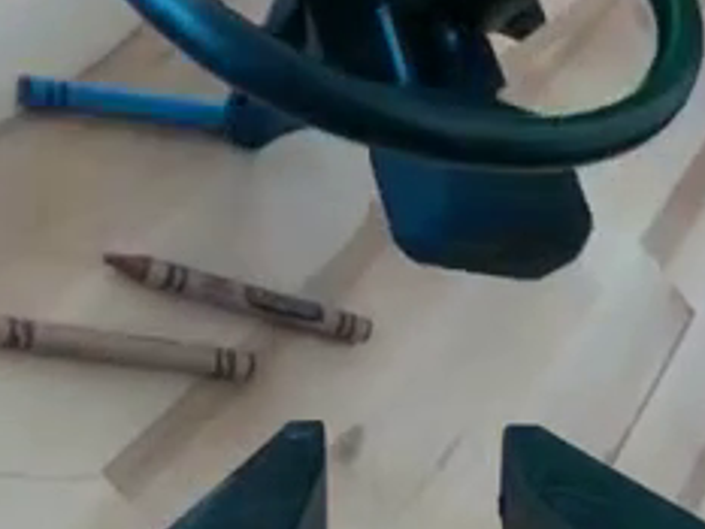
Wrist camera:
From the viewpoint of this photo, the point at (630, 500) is 8.5 centimeters away.
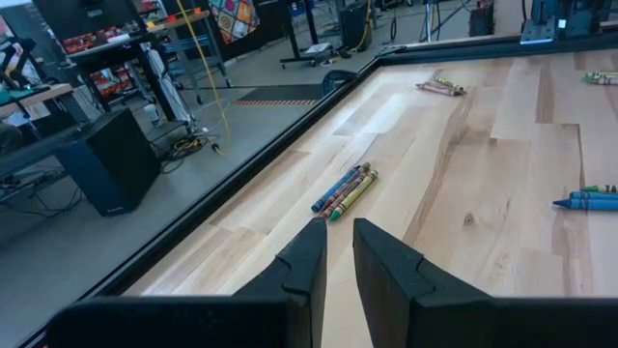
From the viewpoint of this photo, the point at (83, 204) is 250.3 centimeters away.
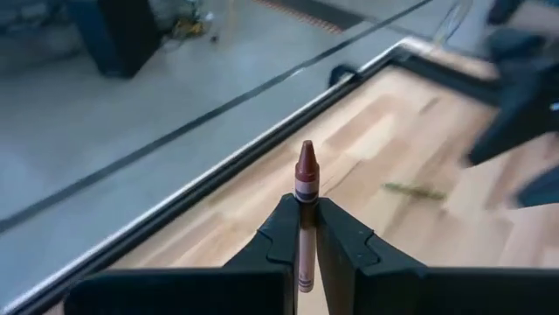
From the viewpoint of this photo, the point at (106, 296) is 3.6 centimeters away.
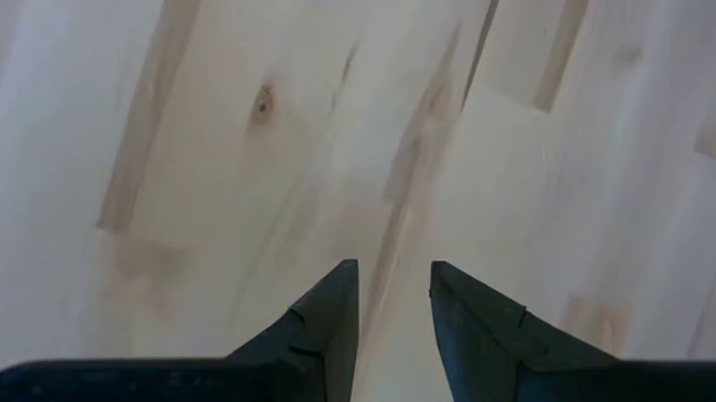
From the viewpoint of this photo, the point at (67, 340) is 15.7 centimeters away.
